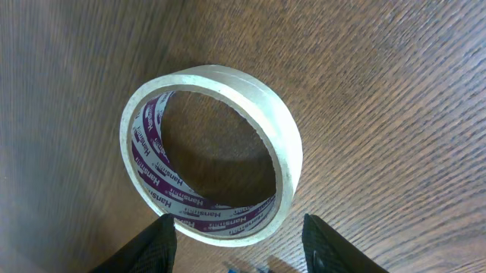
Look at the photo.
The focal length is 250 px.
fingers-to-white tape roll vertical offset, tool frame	down: 2.9 centimeters
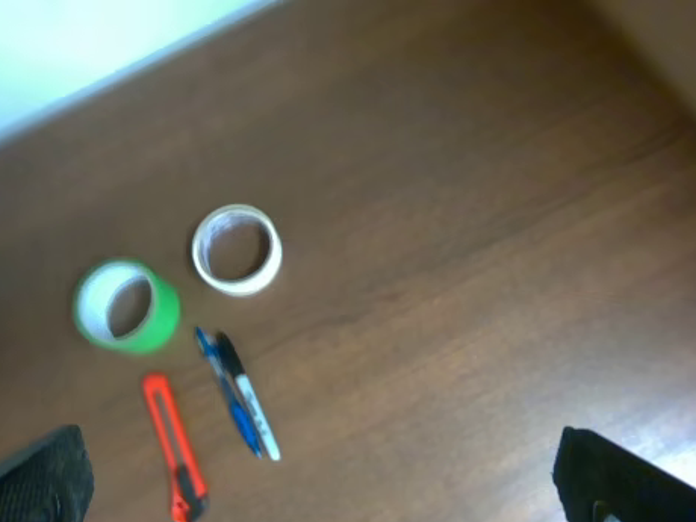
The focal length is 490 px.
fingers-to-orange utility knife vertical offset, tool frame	down: 31.5 centimeters
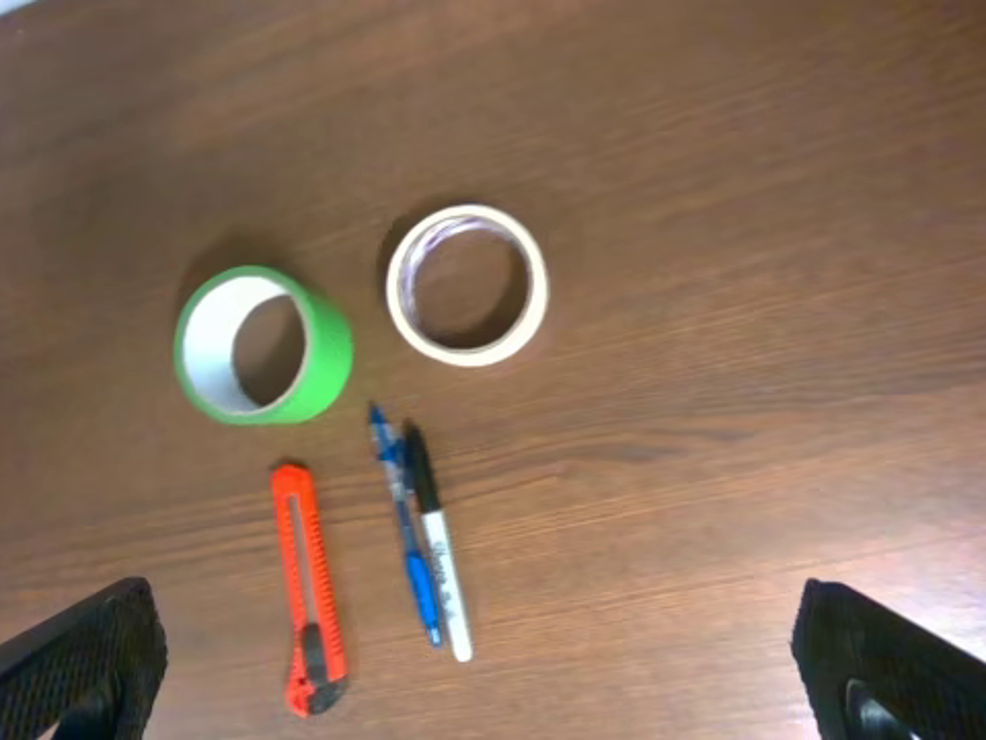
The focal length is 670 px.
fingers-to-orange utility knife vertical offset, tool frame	down: 26.5 centimeters
